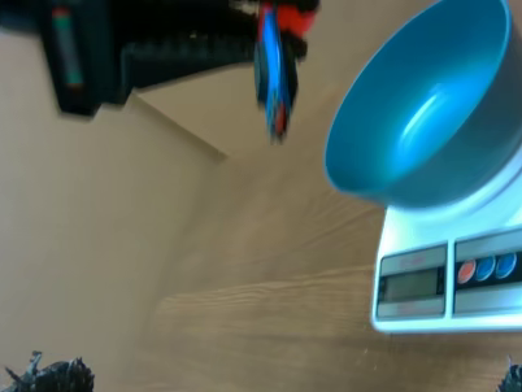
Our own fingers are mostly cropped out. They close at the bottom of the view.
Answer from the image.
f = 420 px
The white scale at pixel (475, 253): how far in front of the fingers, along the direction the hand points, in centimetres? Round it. 19
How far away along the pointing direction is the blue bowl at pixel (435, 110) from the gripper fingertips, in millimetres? 306
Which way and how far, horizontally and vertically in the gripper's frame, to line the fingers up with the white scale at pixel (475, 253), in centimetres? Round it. right: 12, down: 6
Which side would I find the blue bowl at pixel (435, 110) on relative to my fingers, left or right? right
